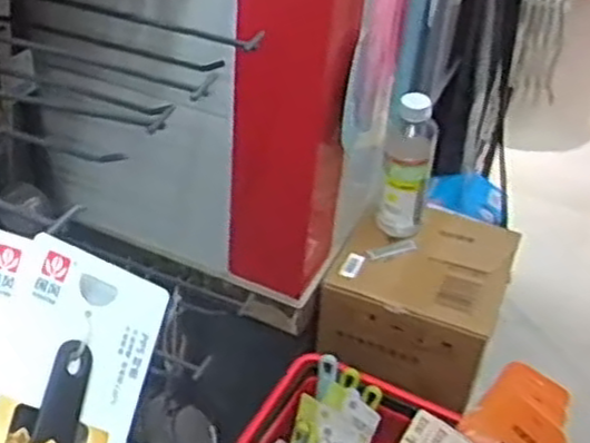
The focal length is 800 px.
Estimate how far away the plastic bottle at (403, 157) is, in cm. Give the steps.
Opposite edges: (418, 91), (395, 239)
True span ≈ 19.9 cm
Span in the image = sqrt((418 - 395)^2 + (239 - 91)^2) = 150 px
Depth = focal length * true span / span in the image = 800 * 19.9 / 150 = 106.1 cm
